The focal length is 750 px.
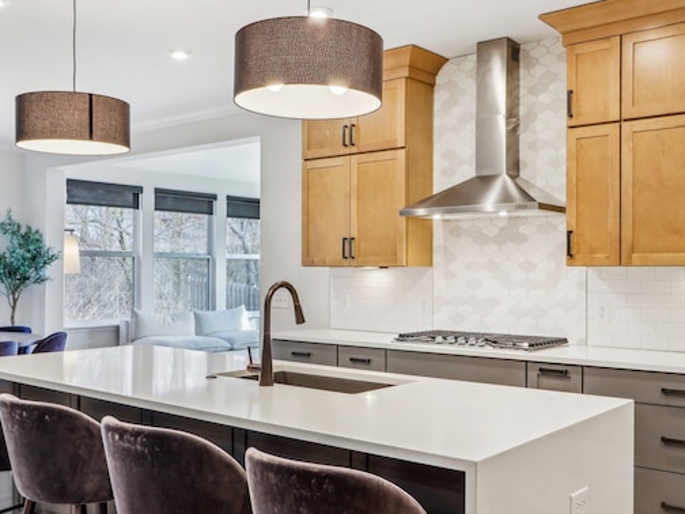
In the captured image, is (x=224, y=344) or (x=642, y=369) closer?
(x=642, y=369)

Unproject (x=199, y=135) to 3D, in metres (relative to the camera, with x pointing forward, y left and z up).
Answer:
(6.55, 1.25, 1.06)

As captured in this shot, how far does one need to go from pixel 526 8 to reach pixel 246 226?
279 inches

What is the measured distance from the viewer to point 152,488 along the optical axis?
1.97 meters

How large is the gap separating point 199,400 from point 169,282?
7.42 m

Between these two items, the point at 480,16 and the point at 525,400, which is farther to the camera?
the point at 480,16

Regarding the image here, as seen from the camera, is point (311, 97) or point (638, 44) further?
point (638, 44)

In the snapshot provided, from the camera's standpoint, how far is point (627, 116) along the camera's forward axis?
150 inches

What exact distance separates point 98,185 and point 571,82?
6.23m

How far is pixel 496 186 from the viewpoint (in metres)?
4.27

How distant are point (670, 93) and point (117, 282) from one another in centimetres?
693

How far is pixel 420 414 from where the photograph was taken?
2.08m

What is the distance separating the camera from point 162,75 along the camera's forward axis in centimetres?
526

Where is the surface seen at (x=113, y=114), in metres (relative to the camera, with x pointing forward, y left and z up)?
(3.16, 0.96, 0.60)

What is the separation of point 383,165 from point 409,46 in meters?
0.74

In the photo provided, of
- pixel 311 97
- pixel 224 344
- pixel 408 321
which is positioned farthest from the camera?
pixel 224 344

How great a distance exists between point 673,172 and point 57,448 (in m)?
3.01

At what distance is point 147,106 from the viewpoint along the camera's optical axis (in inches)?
246

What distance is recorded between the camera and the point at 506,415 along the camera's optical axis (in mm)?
2058

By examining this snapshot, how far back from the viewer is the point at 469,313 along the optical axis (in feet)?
15.6

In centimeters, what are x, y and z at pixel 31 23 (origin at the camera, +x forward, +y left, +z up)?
(418, 172, 129)

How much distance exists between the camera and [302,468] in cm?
161

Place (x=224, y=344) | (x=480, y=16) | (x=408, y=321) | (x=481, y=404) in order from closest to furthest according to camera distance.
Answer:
(x=481, y=404) → (x=480, y=16) → (x=408, y=321) → (x=224, y=344)
